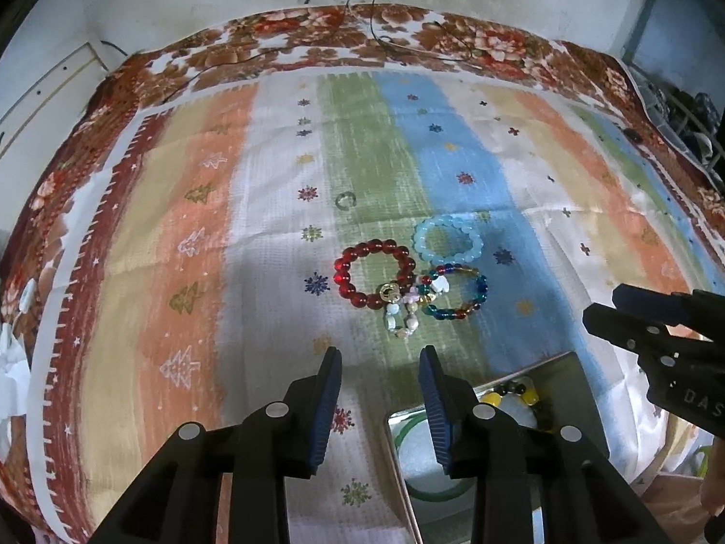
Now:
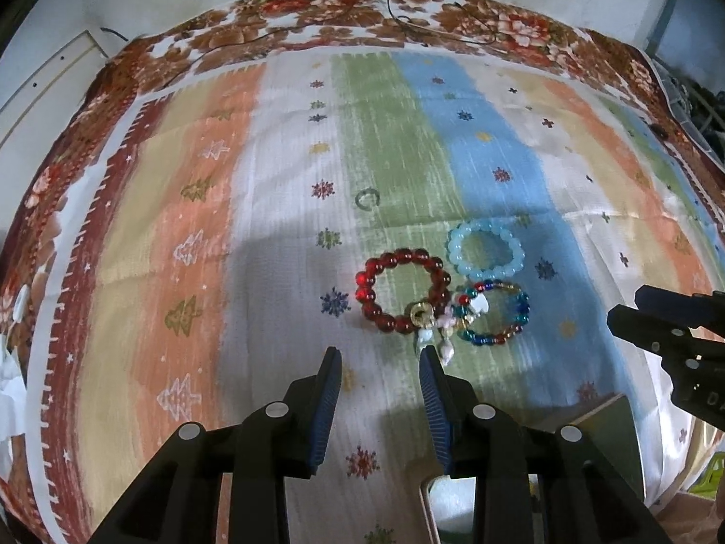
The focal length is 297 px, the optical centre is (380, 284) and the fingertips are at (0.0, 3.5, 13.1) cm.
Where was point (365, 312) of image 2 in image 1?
[342, 291]
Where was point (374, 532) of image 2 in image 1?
[350, 486]
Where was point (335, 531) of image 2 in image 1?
[314, 484]
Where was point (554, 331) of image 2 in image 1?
[512, 309]
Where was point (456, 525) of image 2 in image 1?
[424, 484]
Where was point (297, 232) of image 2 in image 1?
[285, 229]
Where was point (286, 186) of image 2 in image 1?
[277, 191]
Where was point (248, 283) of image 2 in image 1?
[243, 270]
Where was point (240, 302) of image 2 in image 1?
[237, 285]
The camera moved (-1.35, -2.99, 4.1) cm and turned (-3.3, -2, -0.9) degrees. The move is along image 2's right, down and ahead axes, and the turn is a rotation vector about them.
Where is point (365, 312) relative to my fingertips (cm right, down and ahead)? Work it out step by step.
In image 1: (342, 291)
Lens distortion: small
Without the rotation = (342, 291) rotated by (3.3, 2, 0.9) degrees = (353, 273)
Shift in y = 273 − 312 = -39 px
Pixels from centre = 273 − 284 = -11 px
Depth = (focal length × move down − pixels from centre × move ahead) / shift = (297 × (-2.99) − (-11) × 4.1) / (-39) = (-888.03 − (-45.1)) / (-39) = -842.93 / (-39) = 21.6 cm
Right of the camera = (x − centre x) × depth / focal length = (365 − 380) × 21.6 / 297 = -1.1 cm
Down from the camera = (y − centre y) × depth / focal length = (312 − 284) × 21.6 / 297 = 2.0 cm
Offset = (right, down, depth) − fingertips = (-1.1, 2.0, 21.6) − (0.0, 3.5, 13.1) = (-1.1, -1.5, 8.5) cm
Is that point where the fingertips would close? no
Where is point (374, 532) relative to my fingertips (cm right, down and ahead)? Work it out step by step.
In image 1: (350, 486)
Lens distortion: too large to triangulate
Depth ≈ 14.8 cm
Right of the camera ≈ -0.4 cm
Down from the camera ≈ 16.7 cm
Offset = (right, down, depth) − fingertips = (-0.4, 16.7, 14.8) − (0.0, 3.5, 13.1) = (-0.4, 13.2, 1.7) cm
Is that point where the fingertips would close? no
